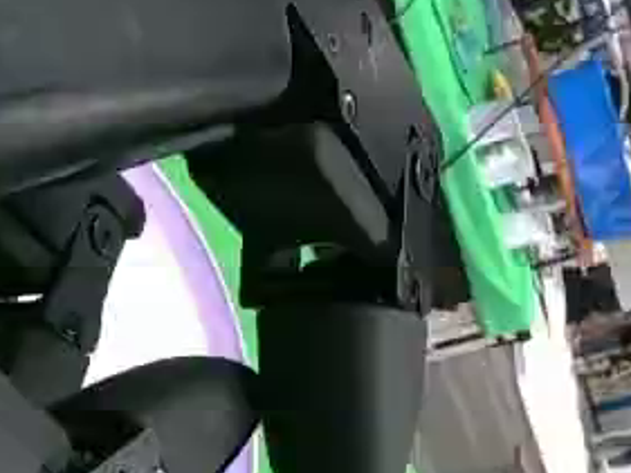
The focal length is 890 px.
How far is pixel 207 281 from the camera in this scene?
1.428ft

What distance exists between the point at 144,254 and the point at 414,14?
766 millimetres

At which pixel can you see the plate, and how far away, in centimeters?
[203, 328], 43.5 centimeters

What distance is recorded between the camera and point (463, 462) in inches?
53.89

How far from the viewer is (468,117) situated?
112.0 cm

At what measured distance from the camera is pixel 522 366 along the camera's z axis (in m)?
1.22

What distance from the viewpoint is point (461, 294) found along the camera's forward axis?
1123 mm

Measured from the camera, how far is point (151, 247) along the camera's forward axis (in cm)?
41.4

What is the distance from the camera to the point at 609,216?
1142 millimetres

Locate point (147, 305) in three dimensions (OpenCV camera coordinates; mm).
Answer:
(-75, 32, 395)

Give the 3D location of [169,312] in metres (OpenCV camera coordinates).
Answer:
(-0.068, 0.036, 0.412)

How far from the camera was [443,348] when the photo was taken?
1169 mm
